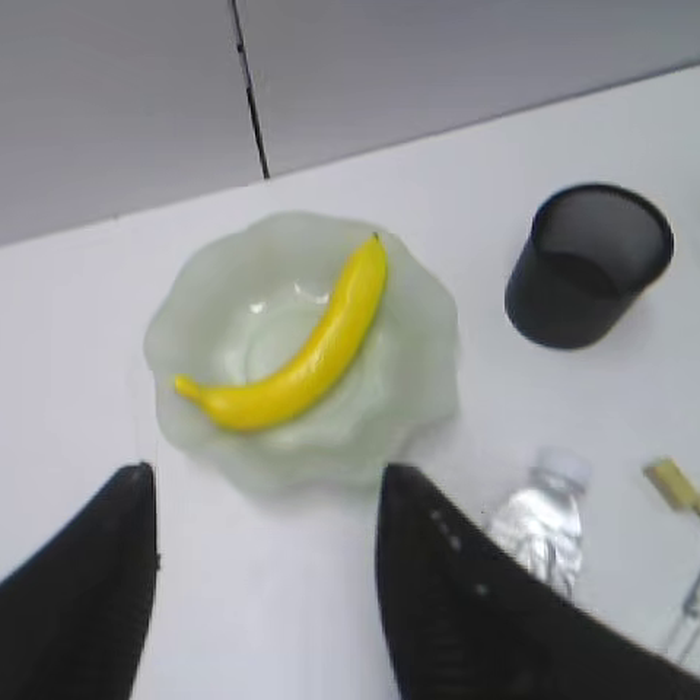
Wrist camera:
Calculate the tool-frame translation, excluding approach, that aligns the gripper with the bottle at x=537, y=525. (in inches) Right: 7.2 inches, down: 8.4 inches
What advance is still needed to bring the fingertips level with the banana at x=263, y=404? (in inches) Around 13.3 inches
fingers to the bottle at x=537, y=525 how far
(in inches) Around 16.0 inches
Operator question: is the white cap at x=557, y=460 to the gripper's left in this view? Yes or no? No
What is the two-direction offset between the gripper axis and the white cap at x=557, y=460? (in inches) Right: 7.9 inches, down: 7.1 inches
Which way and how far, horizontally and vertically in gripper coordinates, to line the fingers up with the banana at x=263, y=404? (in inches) Right: 0.2 inches, down: 6.0 inches
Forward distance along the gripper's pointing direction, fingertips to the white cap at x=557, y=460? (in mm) Around 319 millimeters
